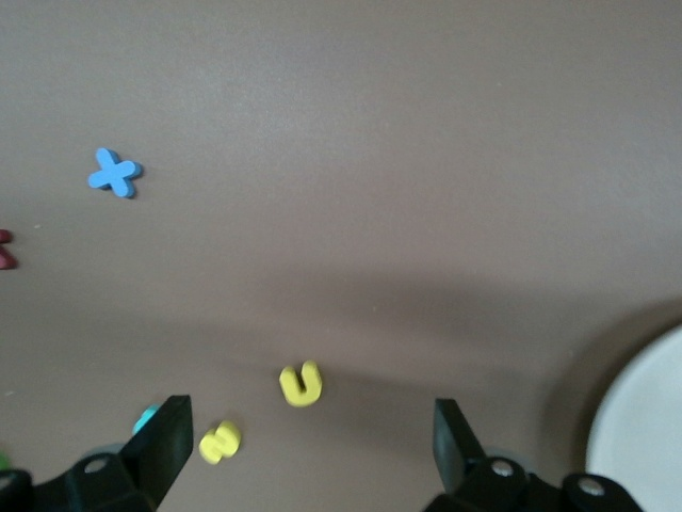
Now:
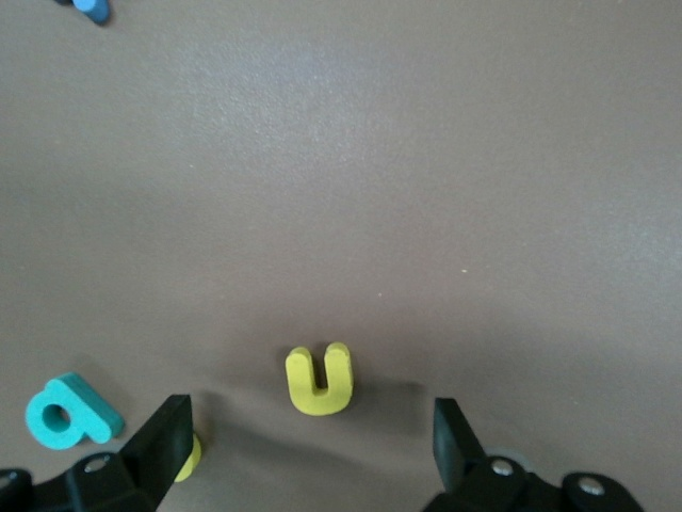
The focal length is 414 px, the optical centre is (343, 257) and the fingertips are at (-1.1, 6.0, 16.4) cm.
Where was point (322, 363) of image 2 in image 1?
[301, 375]
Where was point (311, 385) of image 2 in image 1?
[297, 388]
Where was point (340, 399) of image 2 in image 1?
[315, 393]
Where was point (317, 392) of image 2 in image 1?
[301, 391]
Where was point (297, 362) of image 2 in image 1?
[287, 377]
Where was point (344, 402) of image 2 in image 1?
[318, 395]
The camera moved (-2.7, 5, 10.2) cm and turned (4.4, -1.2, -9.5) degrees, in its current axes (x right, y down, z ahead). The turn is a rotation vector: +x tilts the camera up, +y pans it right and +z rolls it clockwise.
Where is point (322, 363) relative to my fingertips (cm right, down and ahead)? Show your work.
In image 1: (301, 375)
Lens distortion: small
Without the rotation = (301, 375) rotated by (-4.4, 1.2, 9.5) degrees = (287, 402)
Parallax in y = 402 - 363 = 39 px
Pixels from centre = 402 - 257 = 145 px
Depth = (focal length × move down - pixels from centre × move ahead) / parallax = (414 × 5 - 145 × 10.2) / 39 = (2070 - 1479) / 39 = 591 / 39 = 15.2 cm
Right of the camera = (x - centre x) × depth / focal length = (322 - 343) × 15.2 / 414 = -0.8 cm
Down from the camera = (y - centre y) × depth / focal length = (363 - 257) × 15.2 / 414 = 3.9 cm
From the fingertips = (right, down, depth) - fingertips = (-0.8, 3.9, 15.2) - (-1.1, 6.0, 16.4) = (0.3, -2.1, -1.2) cm
Is that point where the fingertips would close? no
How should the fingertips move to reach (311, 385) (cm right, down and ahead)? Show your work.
In image 1: (297, 388)
Lens distortion: small
Without the rotation = (297, 388) rotated by (-4.4, 1.2, 9.5) degrees = (280, 414)
Parallax in x = 280 - 311 = -31 px
Pixels from centre = 280 - 343 = -63 px
Depth = (focal length × move right - pixels from centre × move ahead) / parallax = (414 × (-2.7) - (-63) × 10.2) / (-31) = (-1117.8 - (-642.6)) / (-31) = -475.2 / (-31) = 15.3 cm
Right of the camera = (x - centre x) × depth / focal length = (311 - 343) × 15.3 / 414 = -1.2 cm
Down from the camera = (y - centre y) × depth / focal length = (385 - 257) × 15.3 / 414 = 4.7 cm
From the fingertips = (right, down, depth) - fingertips = (-1.2, 4.7, 15.3) - (-1.1, 6.0, 16.4) = (-0.1, -1.3, -1.1) cm
Is that point where the fingertips would close? maybe
